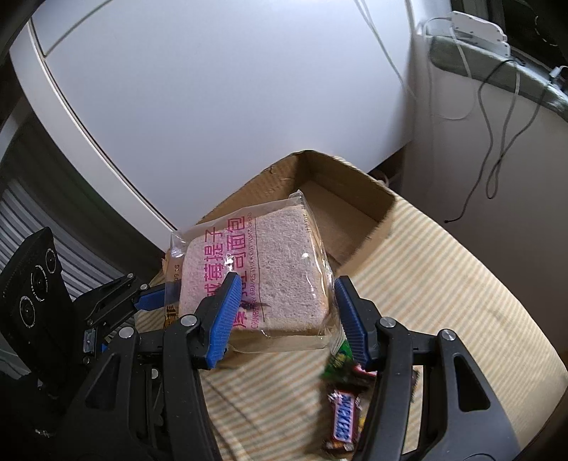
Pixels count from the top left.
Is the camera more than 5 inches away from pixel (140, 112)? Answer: Yes.
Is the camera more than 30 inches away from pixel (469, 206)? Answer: No.
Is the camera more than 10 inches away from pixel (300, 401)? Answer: No.
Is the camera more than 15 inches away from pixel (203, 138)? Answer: No.
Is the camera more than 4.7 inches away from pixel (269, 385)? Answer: Yes.
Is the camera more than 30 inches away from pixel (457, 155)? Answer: No.
